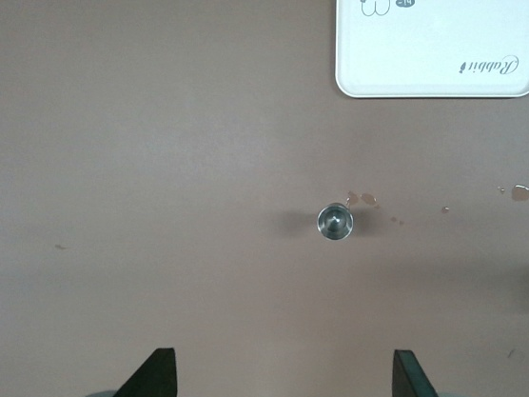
**Across, is the metal jigger at pixel (x=335, y=219) bigger than 0.03 m? True or false?**
True.

**Estimate depth: the metal jigger at pixel (x=335, y=219). Reply in plain English.**
0.491 m or so.

